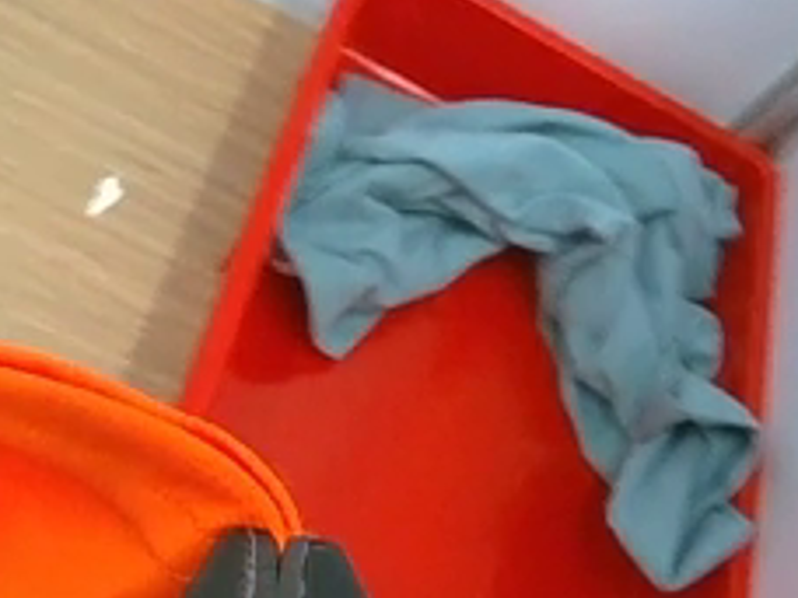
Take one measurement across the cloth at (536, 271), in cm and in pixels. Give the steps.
Real size ≈ 26.6 cm
Edge pixels: (319, 120), (755, 424)
Size in pixels = √((755 − 319)² + (424 − 120)²) = 532 px
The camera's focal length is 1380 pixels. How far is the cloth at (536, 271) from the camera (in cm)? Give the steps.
Distance = focal length × real size / size in pixels = 1380 × 26.6 / 532 = 69.0 cm
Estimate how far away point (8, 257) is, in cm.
66.3
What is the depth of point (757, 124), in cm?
83.2
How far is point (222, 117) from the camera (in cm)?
76.2
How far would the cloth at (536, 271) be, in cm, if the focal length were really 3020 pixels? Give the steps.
Distance = focal length × real size / size in pixels = 3020 × 26.6 / 532 = 151.0 cm
